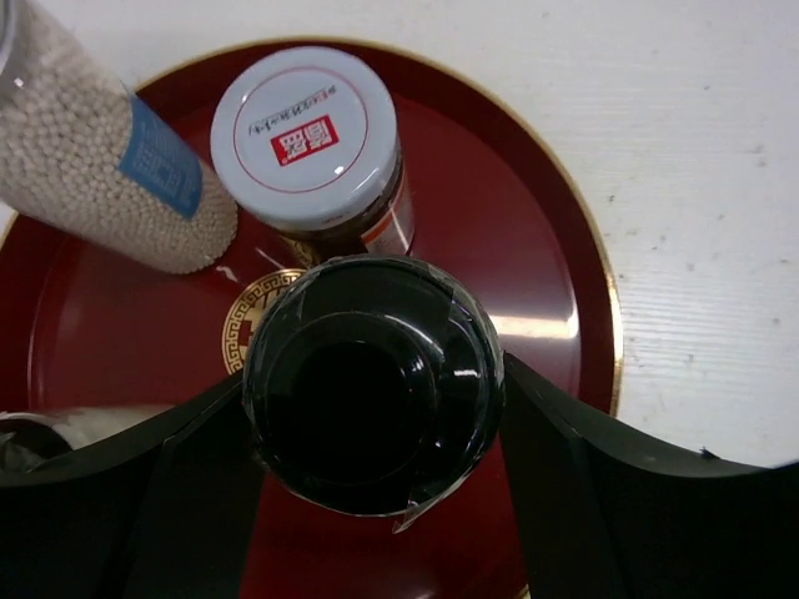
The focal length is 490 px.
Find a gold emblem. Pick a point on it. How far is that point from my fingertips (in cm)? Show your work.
Where the fingertips would meet: pixel (385, 367), depth ≈ 14.9 cm
Gold emblem: pixel (242, 318), depth ≈ 24.7 cm
Ahead = object depth − fingertip depth = 24.7 − 14.9 = 9.8 cm
Right of the fingertips ≈ -7.5 cm
Down from the fingertips ≈ -1.2 cm
Distance = √(ahead² + right² + down²) = √(9.8² + (-7.5)² + (-1.2)²) = 12.4 cm
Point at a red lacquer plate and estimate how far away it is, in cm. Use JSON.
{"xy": [101, 330], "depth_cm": 25.2}
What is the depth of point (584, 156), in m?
0.251
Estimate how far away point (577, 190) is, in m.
0.221
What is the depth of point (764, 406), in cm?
22.2
